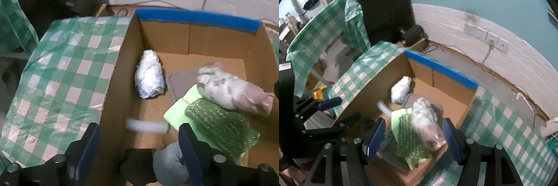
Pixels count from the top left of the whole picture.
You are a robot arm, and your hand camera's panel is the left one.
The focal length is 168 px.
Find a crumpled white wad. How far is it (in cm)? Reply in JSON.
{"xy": [150, 78], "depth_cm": 27.2}
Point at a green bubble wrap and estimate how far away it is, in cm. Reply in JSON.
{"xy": [219, 131], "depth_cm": 19.5}
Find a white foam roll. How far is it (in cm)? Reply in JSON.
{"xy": [146, 126], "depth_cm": 27.6}
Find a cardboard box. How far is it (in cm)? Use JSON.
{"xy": [112, 95], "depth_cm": 20.8}
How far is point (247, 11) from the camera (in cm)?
73.5
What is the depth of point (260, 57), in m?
0.222
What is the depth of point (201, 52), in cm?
32.2
